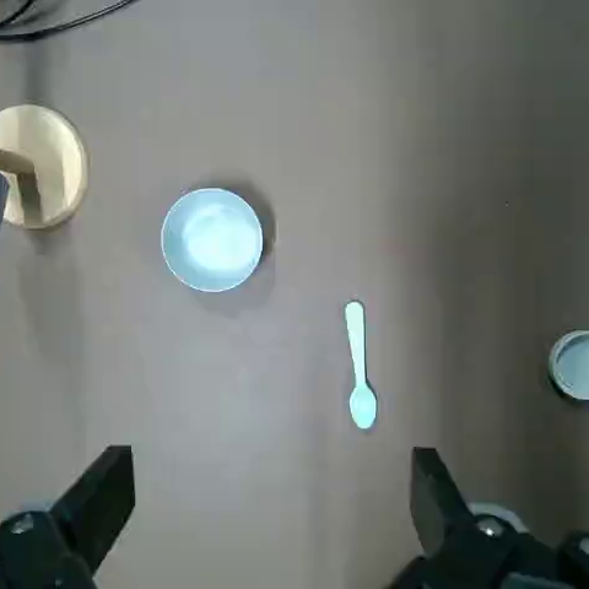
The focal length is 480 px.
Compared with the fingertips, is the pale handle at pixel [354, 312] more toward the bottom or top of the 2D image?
top

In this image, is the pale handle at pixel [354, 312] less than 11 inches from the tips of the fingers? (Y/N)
N

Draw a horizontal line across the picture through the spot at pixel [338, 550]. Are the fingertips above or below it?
above

